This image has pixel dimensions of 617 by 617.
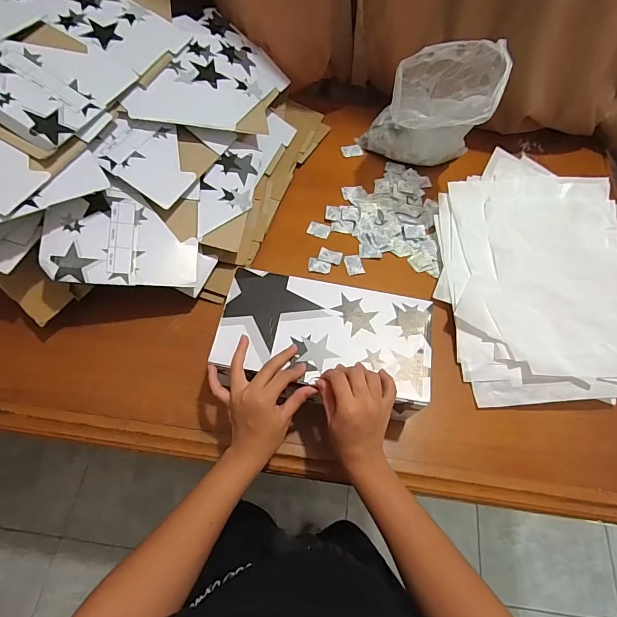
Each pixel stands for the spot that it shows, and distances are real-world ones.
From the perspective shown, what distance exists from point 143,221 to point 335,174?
0.38 m

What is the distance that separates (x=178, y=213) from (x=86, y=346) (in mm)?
250

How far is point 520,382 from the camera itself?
1.890 feet

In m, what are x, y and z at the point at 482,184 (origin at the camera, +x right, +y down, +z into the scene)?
(0.323, -0.230, 0.724)

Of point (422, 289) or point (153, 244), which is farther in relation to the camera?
point (422, 289)

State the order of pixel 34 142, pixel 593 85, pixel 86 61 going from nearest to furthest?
pixel 34 142 → pixel 86 61 → pixel 593 85

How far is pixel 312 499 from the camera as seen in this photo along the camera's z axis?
122.2cm

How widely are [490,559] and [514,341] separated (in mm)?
925

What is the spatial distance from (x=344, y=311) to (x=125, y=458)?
0.96 meters

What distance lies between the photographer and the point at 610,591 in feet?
3.74

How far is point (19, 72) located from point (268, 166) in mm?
376

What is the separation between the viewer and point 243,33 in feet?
2.46

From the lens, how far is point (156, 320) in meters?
0.63

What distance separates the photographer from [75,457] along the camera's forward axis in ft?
4.29

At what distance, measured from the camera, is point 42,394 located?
1.853 feet

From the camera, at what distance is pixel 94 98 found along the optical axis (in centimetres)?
54.3

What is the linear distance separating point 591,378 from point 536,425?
101mm

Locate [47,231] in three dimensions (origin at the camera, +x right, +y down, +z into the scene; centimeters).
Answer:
(-35.4, -10.4, 52.9)

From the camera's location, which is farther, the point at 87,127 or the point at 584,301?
the point at 584,301

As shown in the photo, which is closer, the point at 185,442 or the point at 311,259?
the point at 185,442

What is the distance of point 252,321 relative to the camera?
51.7 cm

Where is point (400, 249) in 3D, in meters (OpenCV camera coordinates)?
(0.165, -0.106, 0.702)

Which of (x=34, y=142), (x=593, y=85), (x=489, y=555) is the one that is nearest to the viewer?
(x=34, y=142)
